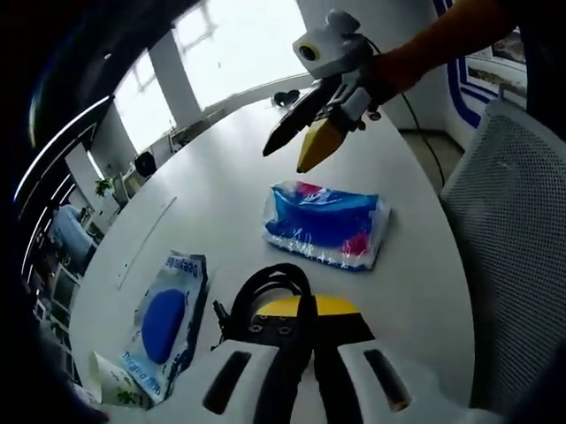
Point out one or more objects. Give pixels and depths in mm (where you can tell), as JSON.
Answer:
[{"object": "blue tissue pack", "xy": [323, 225], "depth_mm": 206}, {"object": "mesh chair", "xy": [504, 265]}, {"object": "bagged blue sponge", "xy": [164, 322], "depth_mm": 160}, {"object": "coiled black cable", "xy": [264, 287]}, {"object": "small white packet", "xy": [110, 389]}, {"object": "white table", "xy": [209, 169], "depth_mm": 484}]

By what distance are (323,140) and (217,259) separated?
7.74 inches

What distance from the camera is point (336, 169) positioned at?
0.305 metres

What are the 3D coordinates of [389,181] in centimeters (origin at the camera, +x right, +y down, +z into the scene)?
(13.0, -5.3, 25.0)

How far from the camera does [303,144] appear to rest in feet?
0.477

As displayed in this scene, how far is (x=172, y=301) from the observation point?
7.17 inches

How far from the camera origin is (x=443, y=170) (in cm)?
123.2

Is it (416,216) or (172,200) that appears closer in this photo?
(416,216)

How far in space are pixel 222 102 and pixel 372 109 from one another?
2.607m

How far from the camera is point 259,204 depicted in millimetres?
291

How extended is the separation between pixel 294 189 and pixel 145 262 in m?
0.330

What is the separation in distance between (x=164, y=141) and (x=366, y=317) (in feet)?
8.818

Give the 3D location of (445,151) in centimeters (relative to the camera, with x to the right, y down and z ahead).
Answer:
(147.0, -67.2, 139.9)

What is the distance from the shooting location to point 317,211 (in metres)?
0.203

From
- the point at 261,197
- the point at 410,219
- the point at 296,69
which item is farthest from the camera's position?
the point at 296,69

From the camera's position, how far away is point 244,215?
0.280 m

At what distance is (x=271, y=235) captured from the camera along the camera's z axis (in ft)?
0.730

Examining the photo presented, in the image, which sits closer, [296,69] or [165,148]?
[296,69]
